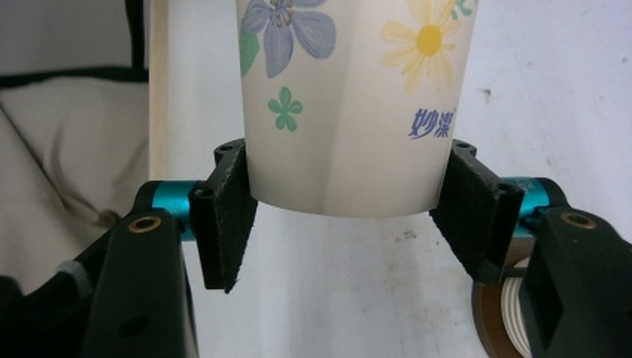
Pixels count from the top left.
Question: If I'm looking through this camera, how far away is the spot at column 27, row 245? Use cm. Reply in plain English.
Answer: It's about 28.4 cm away.

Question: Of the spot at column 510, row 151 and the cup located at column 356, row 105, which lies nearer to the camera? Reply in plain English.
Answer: I'd say the cup located at column 356, row 105.

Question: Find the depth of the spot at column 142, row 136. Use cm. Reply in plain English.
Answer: About 35.1 cm.

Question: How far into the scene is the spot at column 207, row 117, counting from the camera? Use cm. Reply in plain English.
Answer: It's about 23.8 cm away.

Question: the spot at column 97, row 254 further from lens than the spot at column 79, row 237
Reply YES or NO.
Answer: NO.

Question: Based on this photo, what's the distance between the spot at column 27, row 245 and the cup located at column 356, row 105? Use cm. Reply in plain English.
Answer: Just about 35.1 cm.

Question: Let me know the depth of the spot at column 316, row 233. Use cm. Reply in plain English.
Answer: Estimated at 22.2 cm.

